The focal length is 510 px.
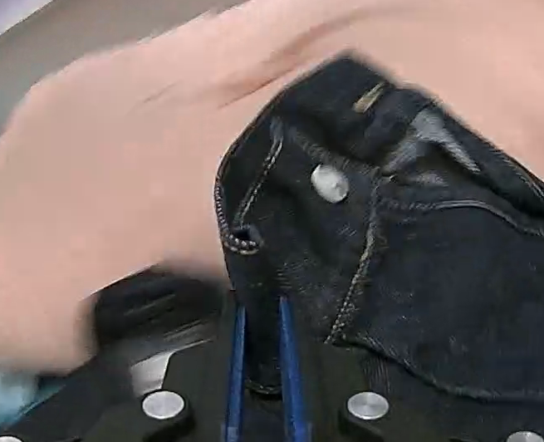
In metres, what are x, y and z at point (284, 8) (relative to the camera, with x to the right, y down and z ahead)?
(0.015, -0.232, 0.529)

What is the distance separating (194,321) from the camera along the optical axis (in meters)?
0.349

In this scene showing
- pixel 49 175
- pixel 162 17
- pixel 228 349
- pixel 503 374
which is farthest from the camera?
pixel 162 17

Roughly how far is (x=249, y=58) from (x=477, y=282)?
0.350 m

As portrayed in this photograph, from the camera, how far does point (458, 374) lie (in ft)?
0.593

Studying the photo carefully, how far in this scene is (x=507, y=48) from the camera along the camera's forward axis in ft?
1.005

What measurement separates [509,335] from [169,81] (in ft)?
1.437

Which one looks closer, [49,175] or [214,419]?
[214,419]

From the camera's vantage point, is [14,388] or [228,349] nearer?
[228,349]

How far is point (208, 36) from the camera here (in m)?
0.582

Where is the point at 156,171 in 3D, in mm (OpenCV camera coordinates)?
(-95, -40, 415)

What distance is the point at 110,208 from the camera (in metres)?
0.416

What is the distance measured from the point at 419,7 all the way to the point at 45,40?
31.43 inches

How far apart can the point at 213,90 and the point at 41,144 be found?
0.247 m

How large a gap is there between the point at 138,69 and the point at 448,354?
0.514 m

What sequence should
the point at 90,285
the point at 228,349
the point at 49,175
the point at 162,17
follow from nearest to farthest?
the point at 228,349 → the point at 90,285 → the point at 49,175 → the point at 162,17

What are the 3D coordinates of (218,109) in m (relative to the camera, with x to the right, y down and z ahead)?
(-0.045, -0.094, 0.422)

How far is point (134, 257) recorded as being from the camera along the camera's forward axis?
39.4 centimetres

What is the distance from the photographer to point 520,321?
0.622 ft

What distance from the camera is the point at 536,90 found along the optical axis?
11.44 inches

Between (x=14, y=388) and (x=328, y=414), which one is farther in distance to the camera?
(x=14, y=388)

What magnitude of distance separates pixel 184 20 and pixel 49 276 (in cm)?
59.6

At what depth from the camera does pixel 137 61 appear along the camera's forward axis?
0.602 meters
